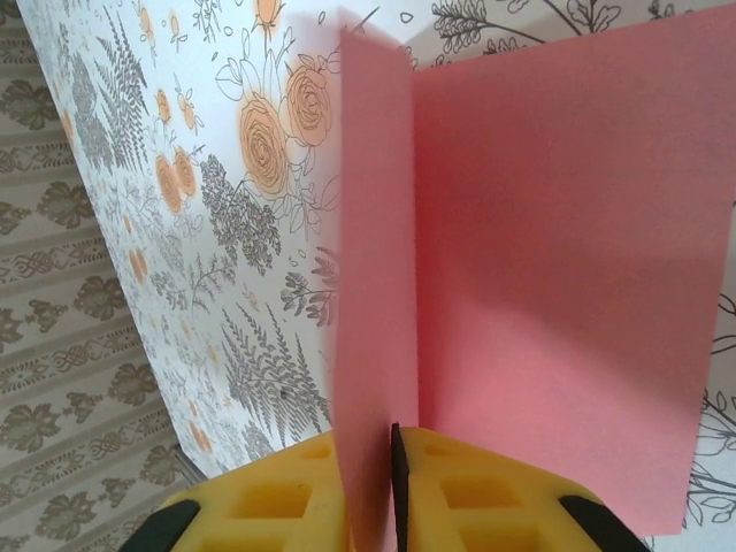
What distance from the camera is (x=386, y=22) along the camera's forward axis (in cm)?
11.7

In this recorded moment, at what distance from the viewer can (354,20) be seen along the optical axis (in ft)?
0.410

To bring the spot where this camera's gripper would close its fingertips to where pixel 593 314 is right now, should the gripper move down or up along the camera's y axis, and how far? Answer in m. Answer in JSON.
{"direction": "up", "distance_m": 0.027}

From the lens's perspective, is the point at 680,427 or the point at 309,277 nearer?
the point at 680,427

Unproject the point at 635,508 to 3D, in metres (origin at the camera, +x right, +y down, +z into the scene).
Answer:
(0.062, 0.055, 0.105)

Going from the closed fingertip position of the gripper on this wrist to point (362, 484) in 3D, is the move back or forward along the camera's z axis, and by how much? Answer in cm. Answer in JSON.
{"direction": "back", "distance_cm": 1.7}

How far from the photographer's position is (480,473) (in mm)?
70

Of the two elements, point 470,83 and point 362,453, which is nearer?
point 362,453

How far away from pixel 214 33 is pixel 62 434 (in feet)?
2.187

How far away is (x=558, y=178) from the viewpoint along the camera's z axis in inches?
3.73

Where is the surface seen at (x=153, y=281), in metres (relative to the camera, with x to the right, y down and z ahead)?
(-0.212, 0.005, 0.434)

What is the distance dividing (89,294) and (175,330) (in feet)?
1.062

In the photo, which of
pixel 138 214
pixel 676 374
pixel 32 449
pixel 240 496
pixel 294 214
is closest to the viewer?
pixel 240 496

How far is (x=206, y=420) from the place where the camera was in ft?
1.467

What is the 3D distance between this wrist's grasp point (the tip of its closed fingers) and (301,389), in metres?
0.149

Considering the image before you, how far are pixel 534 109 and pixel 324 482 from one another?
0.082m

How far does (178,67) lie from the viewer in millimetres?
227

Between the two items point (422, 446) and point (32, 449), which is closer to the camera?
point (422, 446)

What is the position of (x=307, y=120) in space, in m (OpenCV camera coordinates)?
(-0.022, -0.054, 0.157)

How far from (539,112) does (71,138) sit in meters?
0.610

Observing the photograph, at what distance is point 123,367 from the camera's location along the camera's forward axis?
2.229 feet

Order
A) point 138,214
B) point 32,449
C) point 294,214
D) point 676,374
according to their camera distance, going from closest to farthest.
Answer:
point 676,374, point 294,214, point 138,214, point 32,449

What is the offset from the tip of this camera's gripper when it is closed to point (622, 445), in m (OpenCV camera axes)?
(0.057, 0.004, 0.009)

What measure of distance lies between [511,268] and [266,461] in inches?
2.82

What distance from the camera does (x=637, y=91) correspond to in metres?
0.079

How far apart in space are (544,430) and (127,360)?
70.9cm

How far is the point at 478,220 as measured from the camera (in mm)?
114
